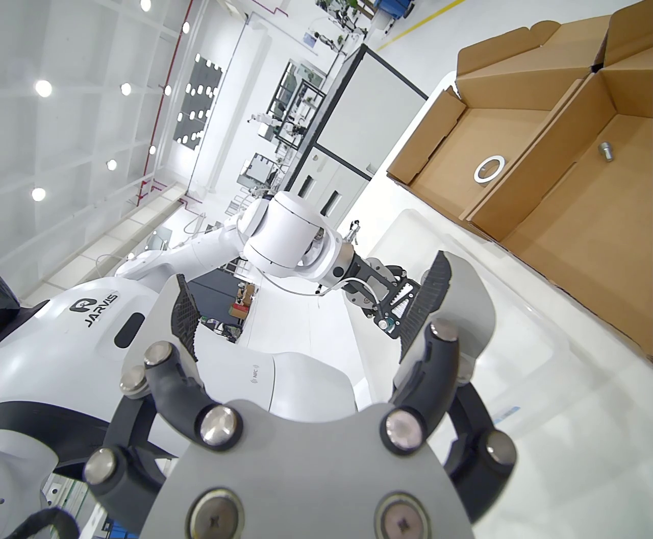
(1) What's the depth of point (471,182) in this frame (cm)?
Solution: about 41.7 centimeters
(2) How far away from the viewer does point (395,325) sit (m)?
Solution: about 0.275 meters
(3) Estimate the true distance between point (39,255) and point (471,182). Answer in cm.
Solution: about 654.5 centimeters
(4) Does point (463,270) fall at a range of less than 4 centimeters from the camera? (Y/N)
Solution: N
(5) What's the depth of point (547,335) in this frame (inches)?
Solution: about 9.3 inches
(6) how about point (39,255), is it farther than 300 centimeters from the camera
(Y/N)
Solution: Y
